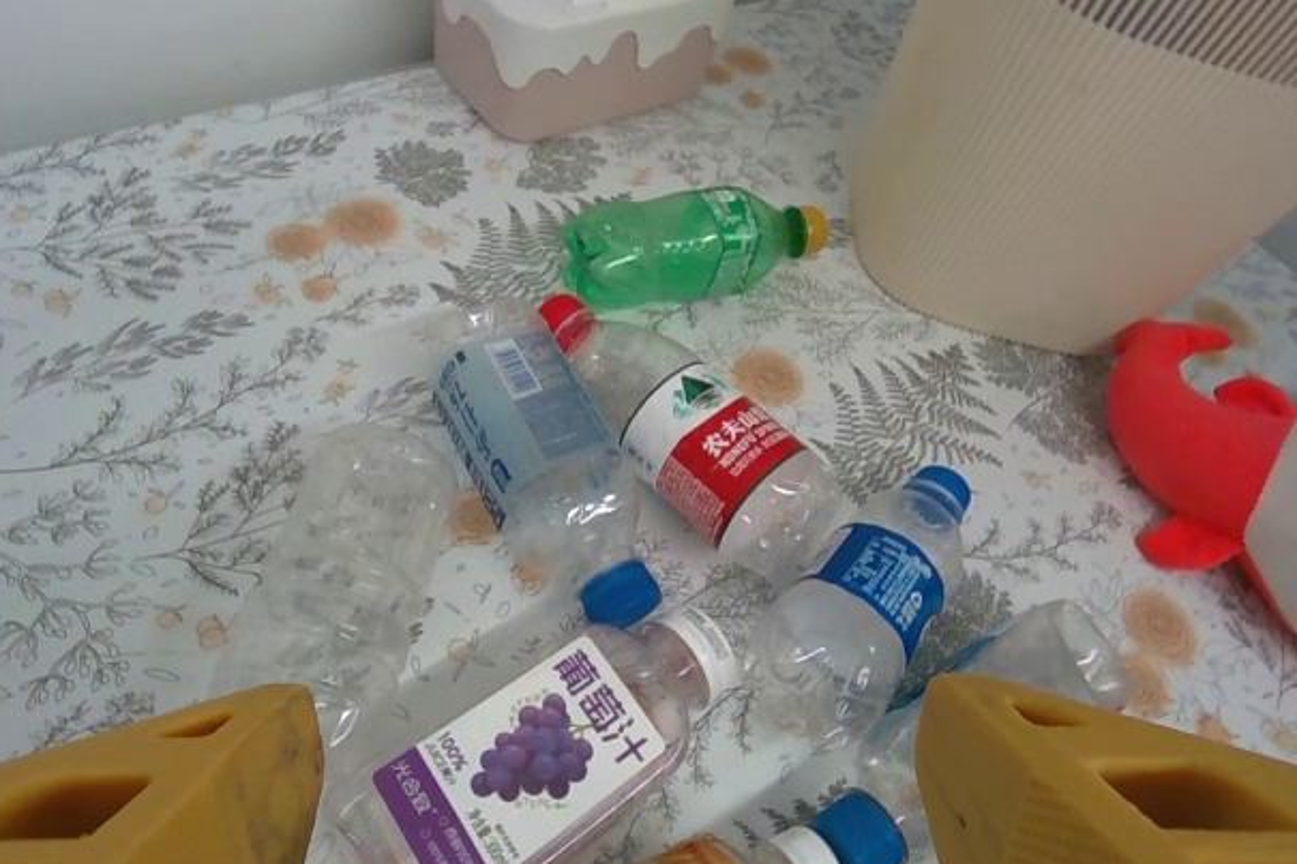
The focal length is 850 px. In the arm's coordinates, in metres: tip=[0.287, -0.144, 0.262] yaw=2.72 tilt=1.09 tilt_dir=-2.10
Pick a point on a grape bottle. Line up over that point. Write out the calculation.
Grape bottle: at (537, 751)
Spot straight below the gripper: below the image
Gap right in the image ~ 0.011 m
Gap up in the image ~ 0.053 m
Image right, in the arm's axes = (cos(yaw), sin(yaw)) = (cos(2.72), sin(2.72)) = (-0.912, 0.409)
Image up, in the arm's axes = (-sin(yaw), cos(yaw)) = (-0.409, -0.912)
Move = gap right * image right + gap up * image up = 0.011 * (-0.912, 0.409) + 0.053 * (-0.409, -0.912) = (-0.032, -0.044) m
Goal = tip + move = (0.287, -0.144) + (-0.032, -0.044) = (0.255, -0.188) m
Length of the move = sqrt((-0.032)**2 + (-0.044)**2) = 0.054 m
Already lined up (within 0.02 m)? 0.054 >= 0.02, so no
